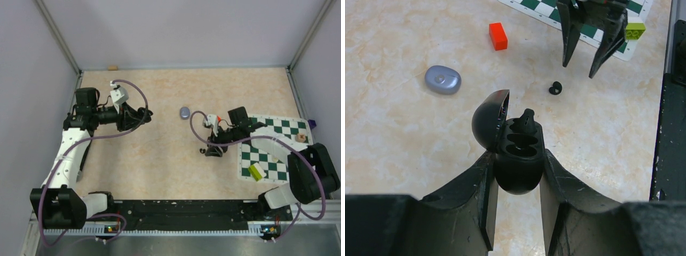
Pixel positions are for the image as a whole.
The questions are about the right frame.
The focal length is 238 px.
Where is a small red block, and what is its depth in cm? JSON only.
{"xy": [498, 35], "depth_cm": 46.7}
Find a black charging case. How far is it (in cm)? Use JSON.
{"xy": [518, 157], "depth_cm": 10.4}
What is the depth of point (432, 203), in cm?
6.7
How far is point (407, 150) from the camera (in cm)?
37.8
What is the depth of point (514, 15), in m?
0.53
